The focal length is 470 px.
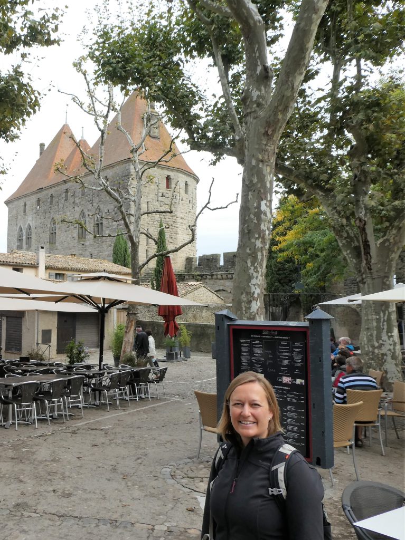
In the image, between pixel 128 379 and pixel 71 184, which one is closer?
pixel 128 379

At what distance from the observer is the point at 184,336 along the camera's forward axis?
64.3 feet

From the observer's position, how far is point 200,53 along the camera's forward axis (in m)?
11.1

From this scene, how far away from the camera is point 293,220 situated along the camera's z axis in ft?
91.3

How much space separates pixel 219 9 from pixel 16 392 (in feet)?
24.9

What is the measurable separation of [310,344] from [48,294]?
27.5ft

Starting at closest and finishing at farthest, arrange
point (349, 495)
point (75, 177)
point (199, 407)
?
point (349, 495) → point (199, 407) → point (75, 177)

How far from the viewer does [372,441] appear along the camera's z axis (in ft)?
23.2

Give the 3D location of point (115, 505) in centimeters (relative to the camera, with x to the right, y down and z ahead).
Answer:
(-81, 222, 440)

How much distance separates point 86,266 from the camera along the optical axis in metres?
27.2

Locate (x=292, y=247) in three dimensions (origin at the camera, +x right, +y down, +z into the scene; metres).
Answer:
(4.99, -1.27, 25.95)

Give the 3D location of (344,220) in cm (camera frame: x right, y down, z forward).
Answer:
(337, -118, 1114)

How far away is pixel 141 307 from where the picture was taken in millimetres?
28328

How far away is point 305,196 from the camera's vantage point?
41.7 feet

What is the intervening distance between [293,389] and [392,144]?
8052 millimetres

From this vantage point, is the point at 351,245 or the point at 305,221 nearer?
the point at 351,245

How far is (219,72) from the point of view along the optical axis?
10031 millimetres

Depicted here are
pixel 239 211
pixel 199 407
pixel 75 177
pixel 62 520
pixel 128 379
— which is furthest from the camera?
pixel 75 177

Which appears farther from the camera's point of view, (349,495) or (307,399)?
(307,399)

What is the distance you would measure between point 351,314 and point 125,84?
1354 centimetres

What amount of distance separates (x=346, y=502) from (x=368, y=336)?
8.71 metres

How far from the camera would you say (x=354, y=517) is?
2404 mm

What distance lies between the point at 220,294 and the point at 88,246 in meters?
15.6
